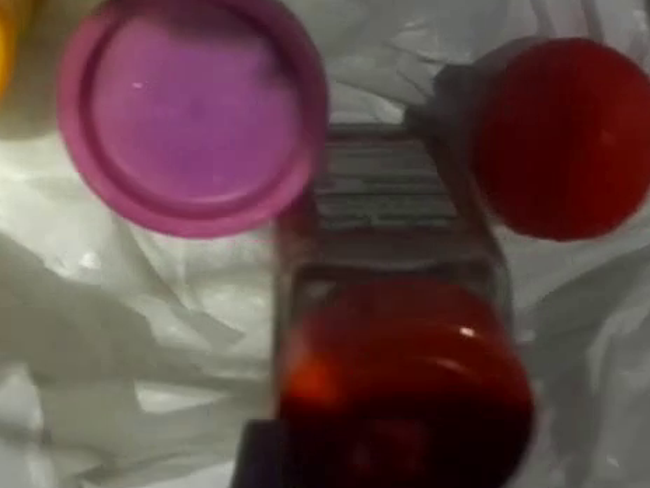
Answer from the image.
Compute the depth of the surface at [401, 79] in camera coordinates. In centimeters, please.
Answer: approx. 24.4 cm
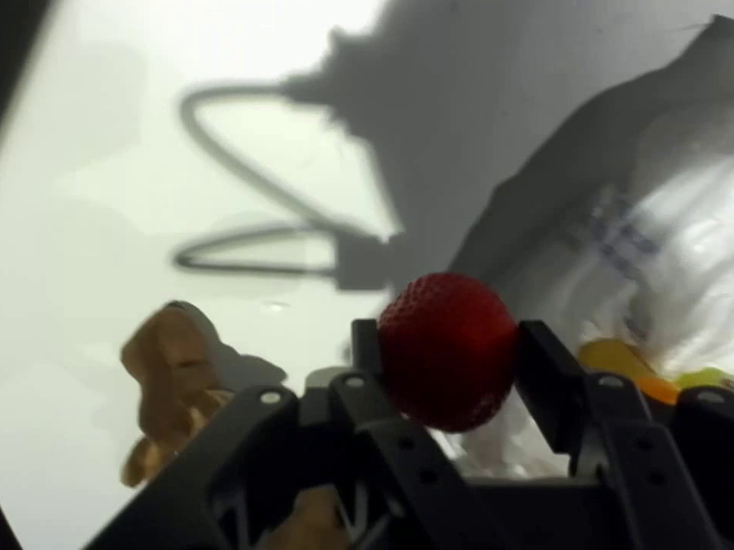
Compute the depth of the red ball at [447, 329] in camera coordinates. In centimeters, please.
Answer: approx. 15.2 cm
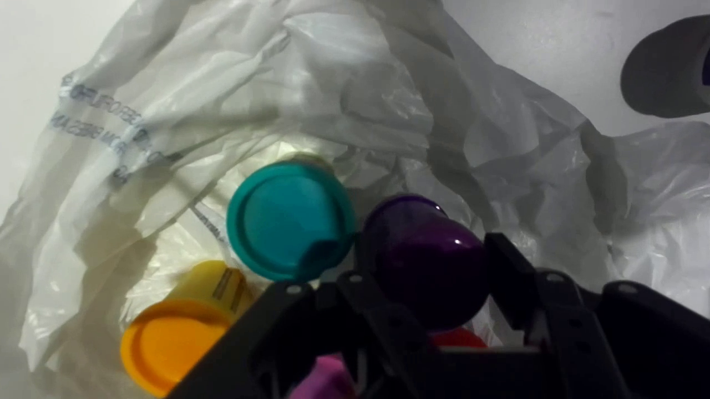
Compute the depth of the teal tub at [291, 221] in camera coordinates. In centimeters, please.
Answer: approx. 16.0 cm
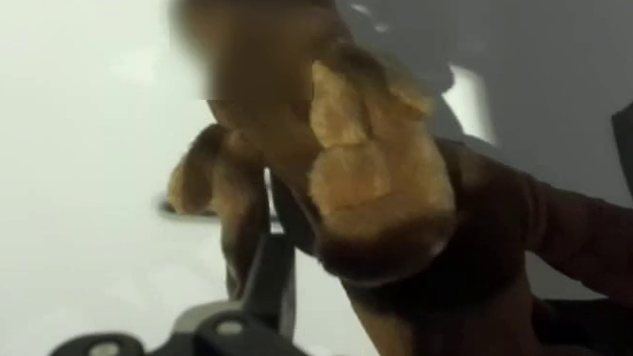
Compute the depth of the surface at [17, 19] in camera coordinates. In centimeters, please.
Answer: approx. 26.6 cm
